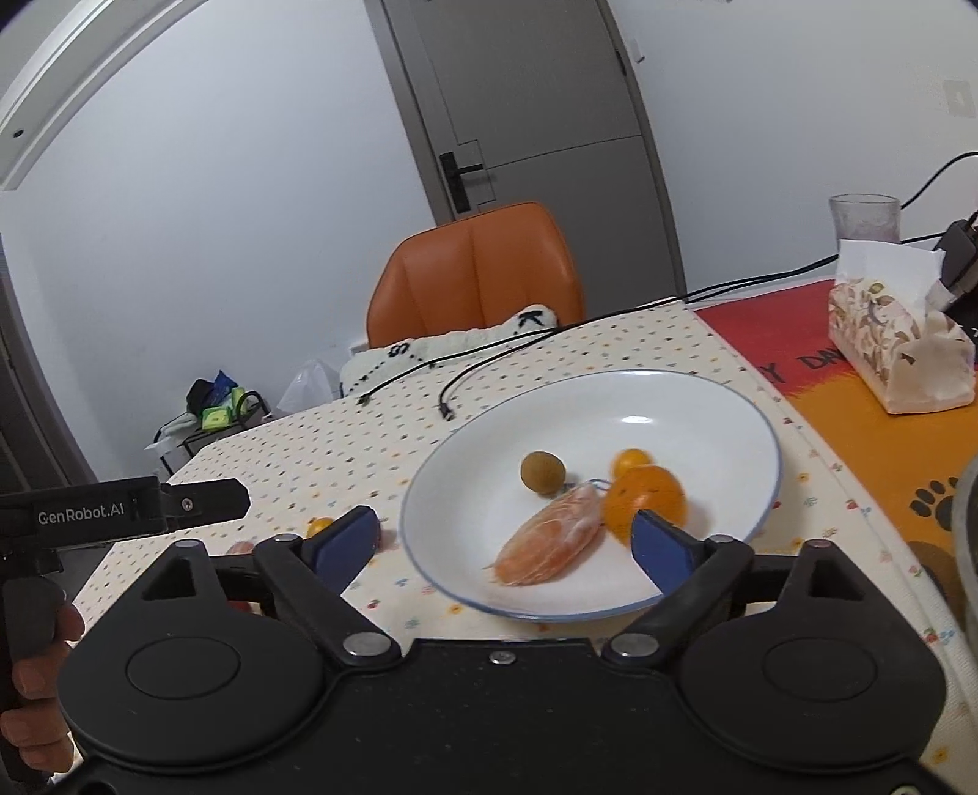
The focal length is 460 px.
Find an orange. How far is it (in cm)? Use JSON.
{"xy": [643, 487], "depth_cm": 20.3}
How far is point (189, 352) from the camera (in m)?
1.79
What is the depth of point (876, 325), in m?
0.24
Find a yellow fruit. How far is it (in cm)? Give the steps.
Pixel: (541, 470)
Edge pixels: (522, 461), (563, 484)
Size in the image = sqrt((563 - 522)**2 + (484 - 461)**2) = 47 px
Real size ~ 2.9 cm
Depth = focal length * real size / size in the image = 460 * 2.9 / 47 = 28.4 cm
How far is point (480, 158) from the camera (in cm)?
151.7
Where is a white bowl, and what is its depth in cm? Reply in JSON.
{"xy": [466, 498], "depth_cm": 28.2}
